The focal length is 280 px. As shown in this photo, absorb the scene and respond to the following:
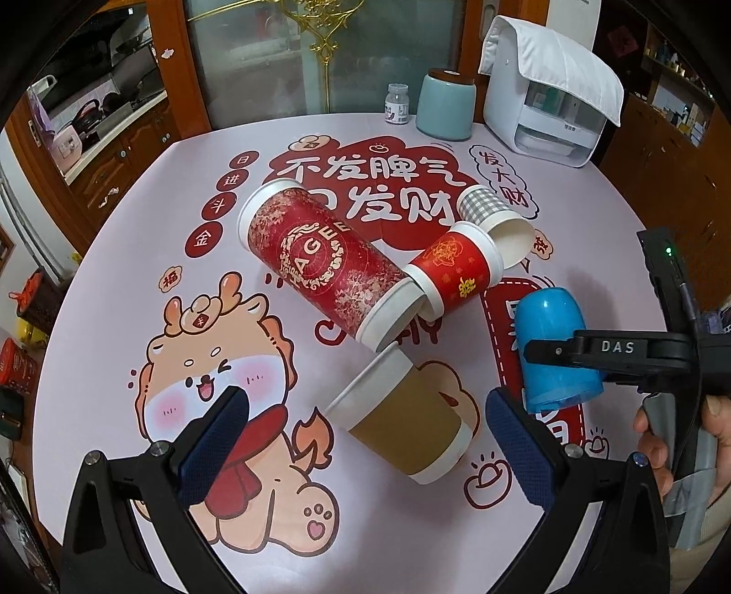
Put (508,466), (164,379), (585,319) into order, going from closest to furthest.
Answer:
(508,466)
(164,379)
(585,319)

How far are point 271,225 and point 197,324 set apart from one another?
0.432ft

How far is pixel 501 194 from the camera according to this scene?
1.201 ft

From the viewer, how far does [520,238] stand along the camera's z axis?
0.851ft

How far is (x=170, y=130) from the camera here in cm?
123.5

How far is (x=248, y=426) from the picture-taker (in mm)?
205

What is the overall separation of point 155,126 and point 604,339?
2065mm

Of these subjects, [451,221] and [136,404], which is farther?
[451,221]

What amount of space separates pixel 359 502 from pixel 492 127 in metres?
0.677

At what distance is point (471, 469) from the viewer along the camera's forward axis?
0.618 ft

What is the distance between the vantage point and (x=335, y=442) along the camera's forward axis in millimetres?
201

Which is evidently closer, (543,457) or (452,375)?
(543,457)

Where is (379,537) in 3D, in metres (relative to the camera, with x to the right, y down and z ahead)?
(0.012, 0.173, 0.162)

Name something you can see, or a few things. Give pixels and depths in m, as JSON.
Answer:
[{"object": "white appliance", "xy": [543, 114], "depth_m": 0.345}, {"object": "small red cup", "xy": [457, 270], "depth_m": 0.216}, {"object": "brown cup", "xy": [406, 425], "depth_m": 0.154}, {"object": "pale blue jar", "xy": [445, 107], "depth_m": 0.392}, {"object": "grey checked cup", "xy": [495, 219], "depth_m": 0.239}, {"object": "tall red cup", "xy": [319, 260], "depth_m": 0.205}]

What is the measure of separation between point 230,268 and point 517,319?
30.3 centimetres

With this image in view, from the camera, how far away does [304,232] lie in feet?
0.690

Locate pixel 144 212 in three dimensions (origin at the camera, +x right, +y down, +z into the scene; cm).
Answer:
(-38.4, -17.0, 35.8)

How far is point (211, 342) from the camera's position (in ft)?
0.796
